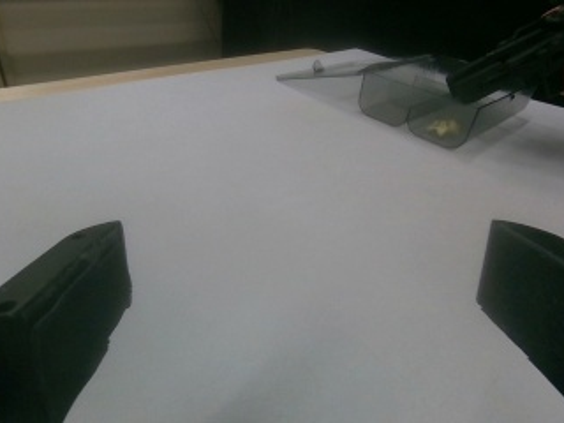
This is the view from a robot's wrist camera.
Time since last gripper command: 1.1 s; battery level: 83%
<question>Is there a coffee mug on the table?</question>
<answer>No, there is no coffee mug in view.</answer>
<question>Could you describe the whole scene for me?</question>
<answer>A mostly bare white surface fills the view, with two dark gripper fingers at the left and right edges. Near the top right is an open, clear plastic container with compartments, one of which holds some small yellowish pieces. Another dark mechanical part reaches in over the container from the right.</answer>
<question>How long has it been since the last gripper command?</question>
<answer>It has been 1.1 s since the last gripper command.</answer>
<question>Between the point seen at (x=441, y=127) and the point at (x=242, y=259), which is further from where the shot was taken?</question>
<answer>the point seen at (x=441, y=127)</answer>
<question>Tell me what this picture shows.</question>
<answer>It shows a robot gripper's view of a white tabletop with an open see-through compartment box holding a few small yellowish bits, and a dark mechanical part beside it.</answer>
